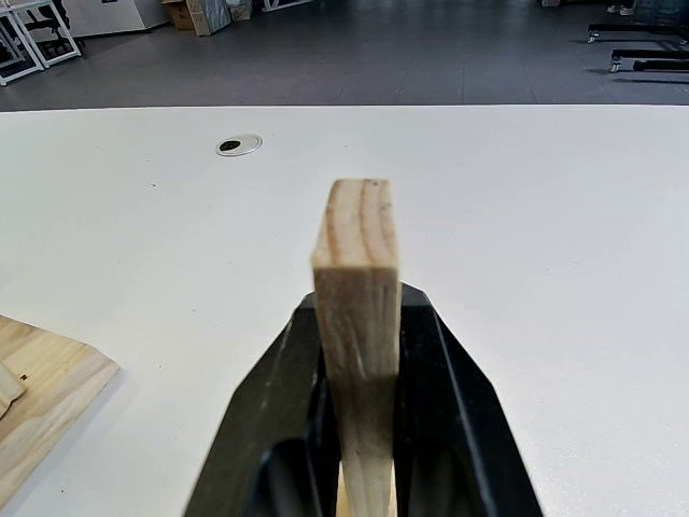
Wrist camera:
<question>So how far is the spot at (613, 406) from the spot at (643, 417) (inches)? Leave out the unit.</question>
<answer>0.6</answer>
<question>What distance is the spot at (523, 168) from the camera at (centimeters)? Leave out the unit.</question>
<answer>33.0</answer>
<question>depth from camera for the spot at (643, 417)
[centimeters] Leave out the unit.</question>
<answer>17.6</answer>
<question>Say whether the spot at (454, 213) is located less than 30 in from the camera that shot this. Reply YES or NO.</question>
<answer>YES</answer>
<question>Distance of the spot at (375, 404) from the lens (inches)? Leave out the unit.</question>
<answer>2.6</answer>
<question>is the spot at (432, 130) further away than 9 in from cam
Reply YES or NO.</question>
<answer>YES</answer>
